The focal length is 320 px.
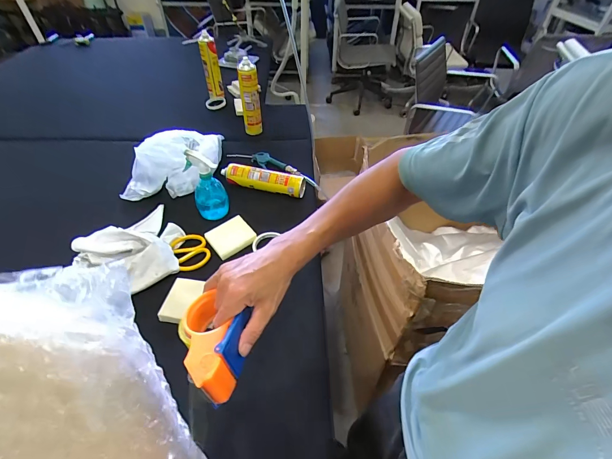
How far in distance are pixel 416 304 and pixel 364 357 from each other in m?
0.479

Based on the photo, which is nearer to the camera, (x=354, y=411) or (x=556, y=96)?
(x=556, y=96)

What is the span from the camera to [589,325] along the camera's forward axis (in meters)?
0.187

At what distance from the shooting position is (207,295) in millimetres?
459

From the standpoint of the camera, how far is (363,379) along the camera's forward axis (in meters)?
1.117

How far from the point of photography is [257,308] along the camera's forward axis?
16.31 inches

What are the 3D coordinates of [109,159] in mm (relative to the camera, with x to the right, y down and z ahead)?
(-729, -261, 1202)

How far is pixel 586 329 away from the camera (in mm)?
188

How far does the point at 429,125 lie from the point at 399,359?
56.95 inches

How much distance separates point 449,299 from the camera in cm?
68.1

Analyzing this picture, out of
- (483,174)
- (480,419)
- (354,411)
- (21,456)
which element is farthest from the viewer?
(354,411)

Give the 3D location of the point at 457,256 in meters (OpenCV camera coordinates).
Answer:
(0.531, 0.096, 1.136)

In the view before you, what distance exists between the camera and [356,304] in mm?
1136

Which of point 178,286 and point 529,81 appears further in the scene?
point 529,81

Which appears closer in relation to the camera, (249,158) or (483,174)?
(483,174)

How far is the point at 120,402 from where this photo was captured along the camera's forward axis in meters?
0.223

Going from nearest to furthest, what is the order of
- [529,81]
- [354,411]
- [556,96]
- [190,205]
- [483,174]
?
[556,96] < [483,174] < [190,205] < [354,411] < [529,81]

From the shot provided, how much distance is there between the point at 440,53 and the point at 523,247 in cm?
179.0

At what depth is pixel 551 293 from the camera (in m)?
0.219

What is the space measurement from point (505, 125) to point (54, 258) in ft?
4.259

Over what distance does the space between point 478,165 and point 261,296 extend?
29.1cm

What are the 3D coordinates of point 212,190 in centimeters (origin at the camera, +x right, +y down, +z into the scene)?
(-25.3, -10.7, 88.1)
